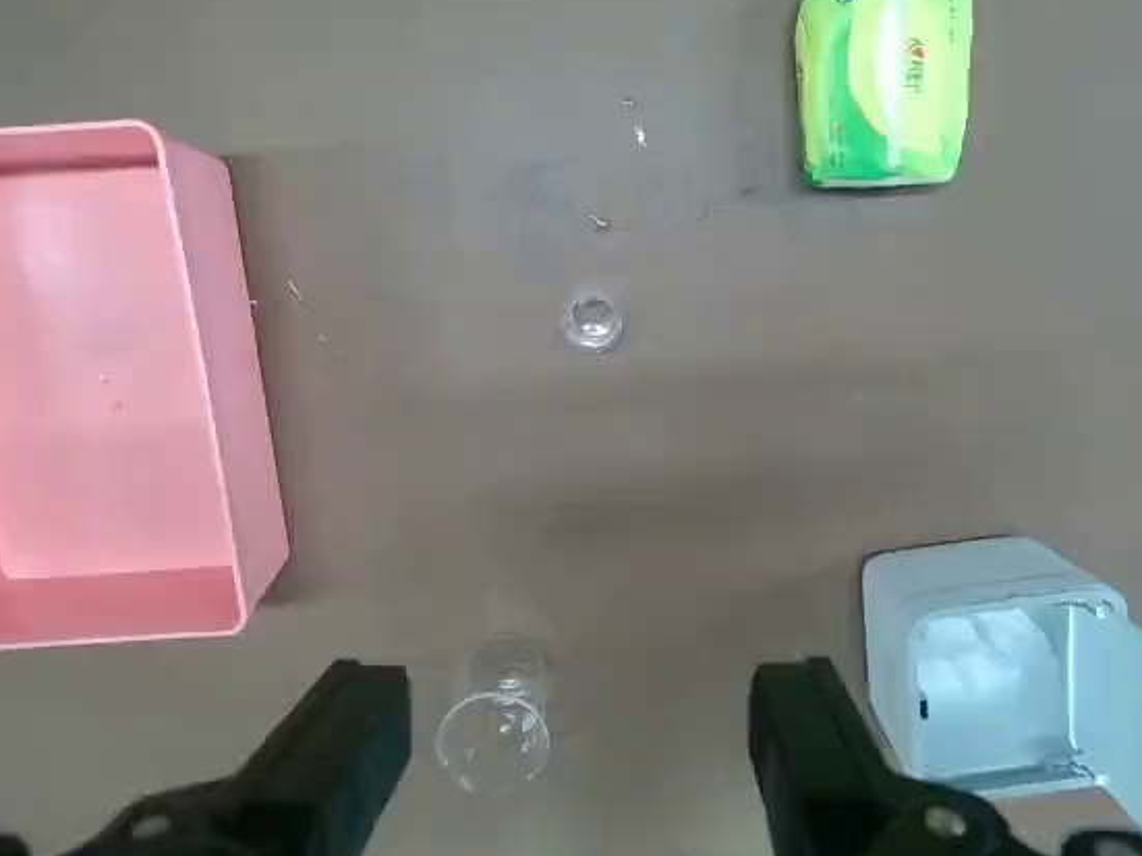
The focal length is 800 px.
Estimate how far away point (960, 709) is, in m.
0.644
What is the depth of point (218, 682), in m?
0.640
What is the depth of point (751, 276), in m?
0.584
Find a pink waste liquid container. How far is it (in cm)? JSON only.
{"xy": [90, 398], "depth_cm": 58.6}
